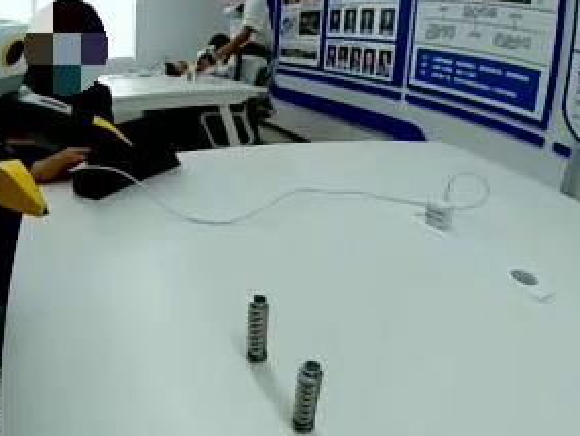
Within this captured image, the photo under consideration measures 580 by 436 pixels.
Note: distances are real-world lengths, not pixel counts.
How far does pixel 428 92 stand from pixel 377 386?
286.0 centimetres

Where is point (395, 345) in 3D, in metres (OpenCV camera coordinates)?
(0.096, 0.113, 0.367)

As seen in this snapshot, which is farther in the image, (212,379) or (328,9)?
(328,9)

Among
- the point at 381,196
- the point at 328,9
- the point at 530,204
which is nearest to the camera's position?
the point at 381,196

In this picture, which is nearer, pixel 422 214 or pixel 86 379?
pixel 86 379

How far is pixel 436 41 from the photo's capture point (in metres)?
2.650

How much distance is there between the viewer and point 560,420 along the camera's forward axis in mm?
277

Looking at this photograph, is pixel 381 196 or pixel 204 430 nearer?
pixel 204 430

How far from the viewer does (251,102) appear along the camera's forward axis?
2632 millimetres

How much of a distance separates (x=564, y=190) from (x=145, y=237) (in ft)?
3.361

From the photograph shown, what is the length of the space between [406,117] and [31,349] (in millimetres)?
3098

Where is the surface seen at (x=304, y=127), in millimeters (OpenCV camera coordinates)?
(149, -961, 4473)

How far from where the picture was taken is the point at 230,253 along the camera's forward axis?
509 mm

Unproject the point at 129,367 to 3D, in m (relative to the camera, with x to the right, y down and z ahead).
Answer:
(-0.131, 0.118, 0.315)

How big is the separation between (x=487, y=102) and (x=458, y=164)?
1.640 meters

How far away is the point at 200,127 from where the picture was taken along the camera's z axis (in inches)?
103.42

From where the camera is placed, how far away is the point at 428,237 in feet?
1.966

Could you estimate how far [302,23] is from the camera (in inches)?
162.11

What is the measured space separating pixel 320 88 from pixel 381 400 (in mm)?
4014

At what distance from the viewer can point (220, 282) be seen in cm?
44.7

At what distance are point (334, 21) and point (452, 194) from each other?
333.7 centimetres

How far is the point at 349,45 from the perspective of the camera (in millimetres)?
3518

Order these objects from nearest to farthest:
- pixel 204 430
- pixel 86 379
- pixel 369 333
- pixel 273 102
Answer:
pixel 204 430
pixel 86 379
pixel 369 333
pixel 273 102
